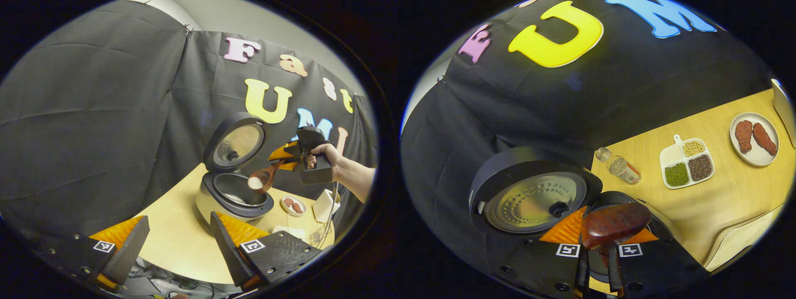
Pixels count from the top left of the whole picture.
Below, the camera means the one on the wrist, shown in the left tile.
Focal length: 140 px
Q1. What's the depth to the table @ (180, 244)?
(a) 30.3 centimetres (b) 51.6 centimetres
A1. a

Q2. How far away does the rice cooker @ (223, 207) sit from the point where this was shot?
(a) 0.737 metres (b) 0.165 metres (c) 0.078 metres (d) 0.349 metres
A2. d

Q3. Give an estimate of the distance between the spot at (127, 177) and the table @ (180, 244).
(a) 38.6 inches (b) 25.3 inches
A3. b

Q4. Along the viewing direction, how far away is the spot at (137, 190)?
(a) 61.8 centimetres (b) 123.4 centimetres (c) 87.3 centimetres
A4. c

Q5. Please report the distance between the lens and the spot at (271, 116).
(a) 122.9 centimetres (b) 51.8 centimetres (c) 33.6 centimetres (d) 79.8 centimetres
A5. d

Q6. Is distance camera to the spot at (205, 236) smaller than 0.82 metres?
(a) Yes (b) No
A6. a

